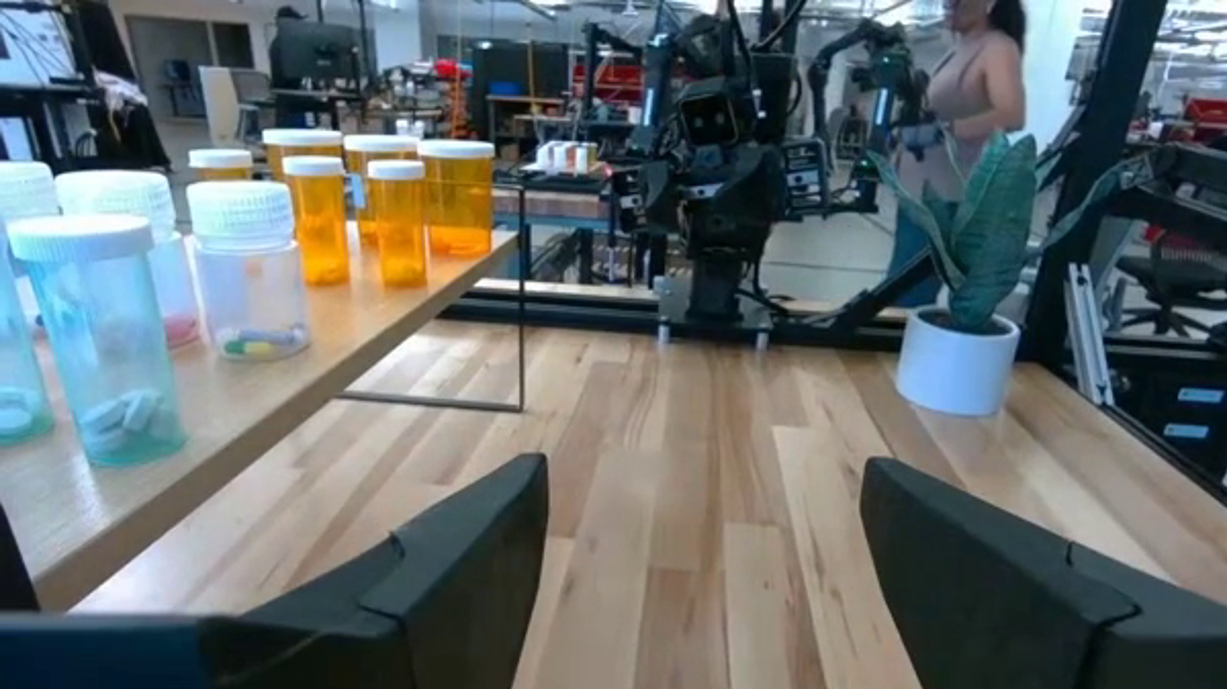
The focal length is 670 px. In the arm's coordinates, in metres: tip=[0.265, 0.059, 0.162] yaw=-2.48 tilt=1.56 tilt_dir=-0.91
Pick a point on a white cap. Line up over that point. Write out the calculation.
White cap: at (66, 238)
Where the gripper would land: below the image
Gap right in the image ≈ -0.147 m
Gap up in the image ≈ 0.054 m
Image right, in the arm's axes = (cos(yaw), sin(yaw)) = (cos(-2.48), sin(-2.48)) = (-0.789, -0.614)
Image up, in the arm's axes = (-sin(yaw), cos(yaw)) = (0.614, -0.789)
Move = gap right × image right + gap up × image up = -0.147 × (-0.789, -0.614) + 0.054 × (0.614, -0.789) = (0.149, 0.048) m
New position = tip + move = (0.265, 0.059) + (0.149, 0.048) = (0.414, 0.107) m
Length of the move = √(0.149² + 0.048²) = 0.157 m
Lined up to begin with (within 0.02 m)? 0.157 ≥ 0.02, so no
